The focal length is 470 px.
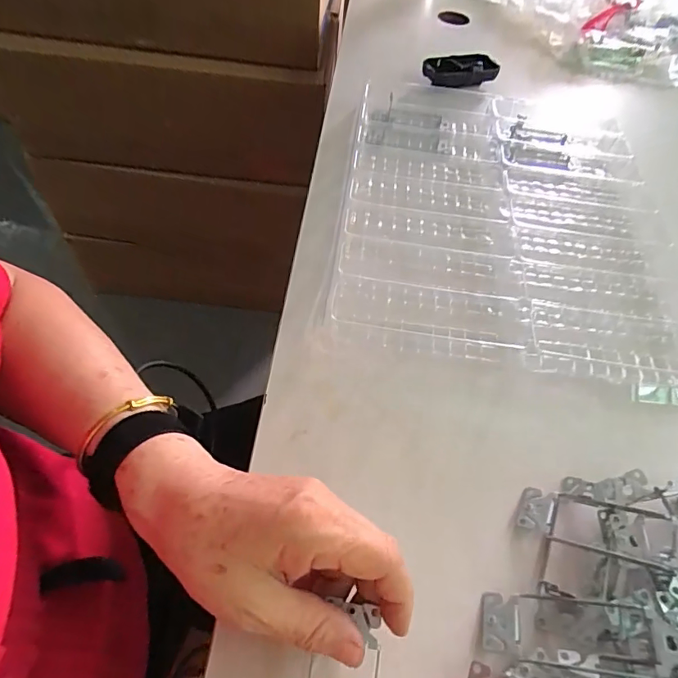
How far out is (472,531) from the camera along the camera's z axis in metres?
0.318

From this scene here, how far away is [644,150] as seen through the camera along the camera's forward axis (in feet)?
2.690

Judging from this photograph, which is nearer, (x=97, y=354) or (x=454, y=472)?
(x=97, y=354)

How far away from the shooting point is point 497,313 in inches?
16.73

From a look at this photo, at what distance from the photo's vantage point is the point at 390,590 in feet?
0.767

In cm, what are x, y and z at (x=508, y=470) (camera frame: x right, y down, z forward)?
(12.6, 9.8, 34.4)

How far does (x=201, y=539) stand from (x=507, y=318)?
316 mm

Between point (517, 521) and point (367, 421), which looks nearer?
point (517, 521)

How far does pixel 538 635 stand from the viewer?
0.278 metres

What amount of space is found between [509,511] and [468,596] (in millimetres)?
65

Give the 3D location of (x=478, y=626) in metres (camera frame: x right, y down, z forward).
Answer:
(0.085, 0.174, 0.280)

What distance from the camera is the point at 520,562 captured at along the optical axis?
30.2cm

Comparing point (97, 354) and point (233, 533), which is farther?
point (97, 354)

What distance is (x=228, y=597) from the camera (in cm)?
22.2

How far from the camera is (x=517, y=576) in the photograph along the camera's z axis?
0.298 meters

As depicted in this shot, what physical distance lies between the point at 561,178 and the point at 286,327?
0.380 metres

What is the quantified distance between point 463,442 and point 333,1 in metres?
1.015

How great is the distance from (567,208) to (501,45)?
0.486 meters

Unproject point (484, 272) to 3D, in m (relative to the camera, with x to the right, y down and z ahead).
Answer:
(0.142, -0.064, 0.453)

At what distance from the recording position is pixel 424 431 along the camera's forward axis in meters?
0.363

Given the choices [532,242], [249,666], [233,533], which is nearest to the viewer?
[233,533]

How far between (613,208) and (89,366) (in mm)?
526

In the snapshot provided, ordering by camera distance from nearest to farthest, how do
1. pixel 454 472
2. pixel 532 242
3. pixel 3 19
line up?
pixel 454 472, pixel 532 242, pixel 3 19
